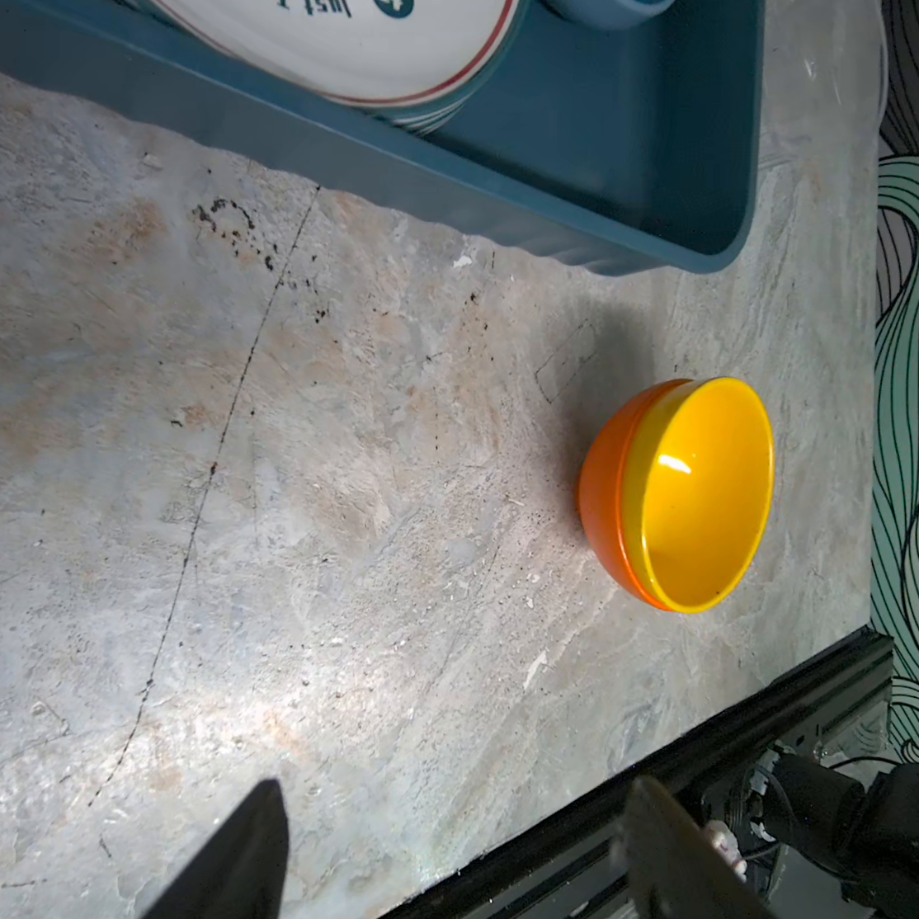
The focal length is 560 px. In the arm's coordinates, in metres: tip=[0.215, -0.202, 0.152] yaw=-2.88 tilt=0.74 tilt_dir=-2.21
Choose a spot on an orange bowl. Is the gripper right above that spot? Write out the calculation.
Orange bowl: at (606, 484)
Spot straight below the gripper: (228, 621)
Gap right in the picture: about 0.163 m
Gap up in the picture: about 0.047 m
Picture right, in the arm's axes = (cos(yaw), sin(yaw)) = (cos(-2.88), sin(-2.88)) = (-0.966, -0.259)
Picture up, in the arm's axes = (-sin(yaw), cos(yaw)) = (0.259, -0.966)
Move = gap right * picture right + gap up * picture up = 0.163 * (-0.966, -0.259) + 0.047 * (0.259, -0.966) = (-0.145, -0.088) m
Goal = tip + move = (0.215, -0.202) + (-0.145, -0.088) = (0.070, -0.290) m
Length of the move = sqrt((-0.145)^2 + (-0.088)^2) = 0.170 m
Lined up (within 0.02 m)? 0.170 >= 0.02, so no
